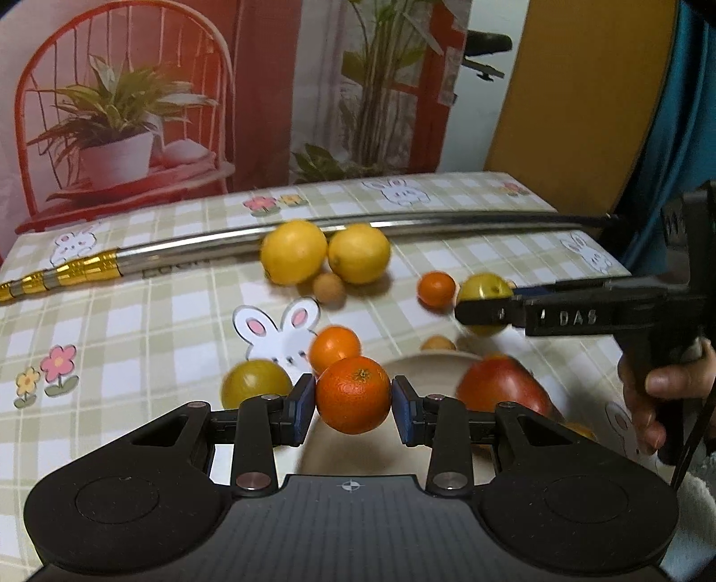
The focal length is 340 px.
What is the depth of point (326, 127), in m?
0.601
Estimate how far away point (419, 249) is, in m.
0.370
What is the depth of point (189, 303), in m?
0.272
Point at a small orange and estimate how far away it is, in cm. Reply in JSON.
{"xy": [354, 388], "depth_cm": 14.0}
